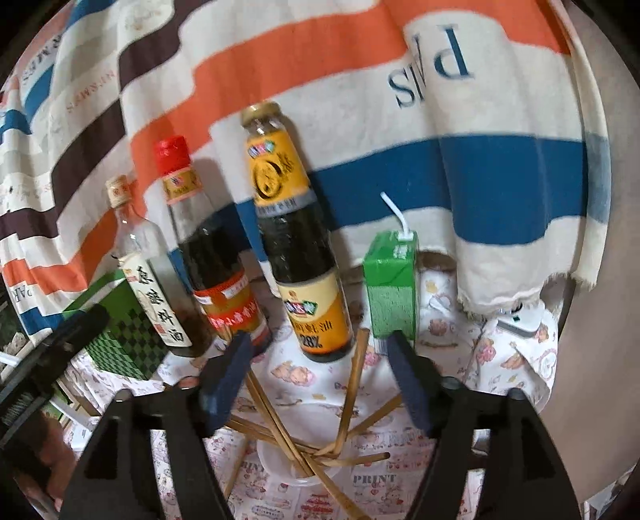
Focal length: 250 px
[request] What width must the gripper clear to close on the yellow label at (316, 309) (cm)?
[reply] 5.3
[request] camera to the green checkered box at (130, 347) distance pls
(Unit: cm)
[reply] 24.2
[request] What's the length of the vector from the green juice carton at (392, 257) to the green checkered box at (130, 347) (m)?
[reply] 0.334
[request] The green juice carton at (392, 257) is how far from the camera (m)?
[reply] 0.186
